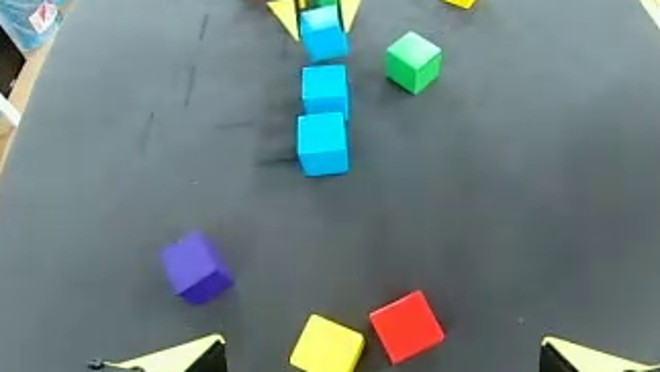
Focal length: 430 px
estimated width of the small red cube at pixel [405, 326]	30 millimetres
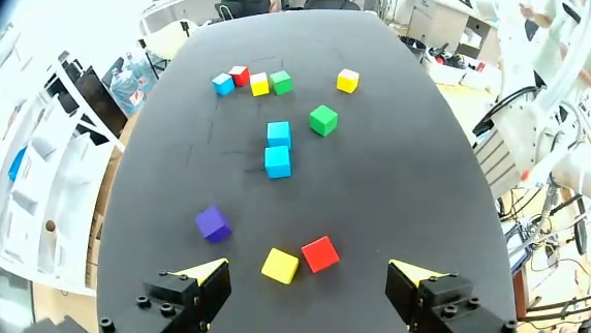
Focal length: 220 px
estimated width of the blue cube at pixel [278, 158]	31 millimetres
